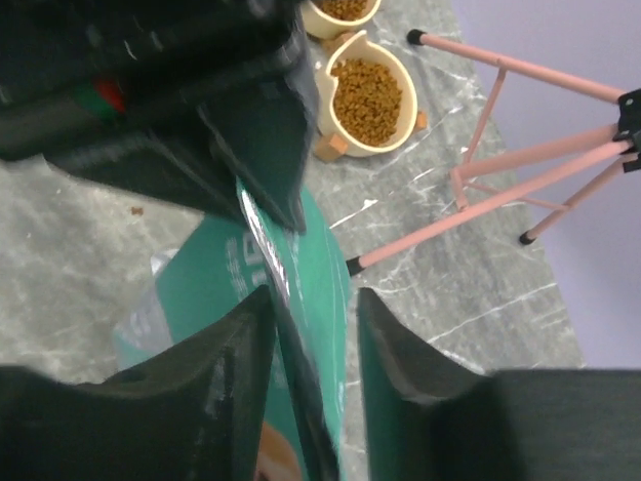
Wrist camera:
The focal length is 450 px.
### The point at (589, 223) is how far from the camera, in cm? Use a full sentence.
In camera coordinates, the point at (589, 223) has a depth of 64.9 cm.

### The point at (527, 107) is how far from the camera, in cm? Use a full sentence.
In camera coordinates, the point at (527, 107) has a depth of 64.7 cm.

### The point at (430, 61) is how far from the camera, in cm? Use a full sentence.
In camera coordinates, the point at (430, 61) has a depth of 62.7 cm.

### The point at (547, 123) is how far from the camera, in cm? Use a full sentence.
In camera coordinates, the point at (547, 123) has a depth of 63.5 cm.

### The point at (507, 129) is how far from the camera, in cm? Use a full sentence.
In camera coordinates, the point at (507, 129) has a depth of 68.6 cm.

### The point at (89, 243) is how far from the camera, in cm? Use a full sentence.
In camera coordinates, the point at (89, 243) has a depth of 40.4 cm.

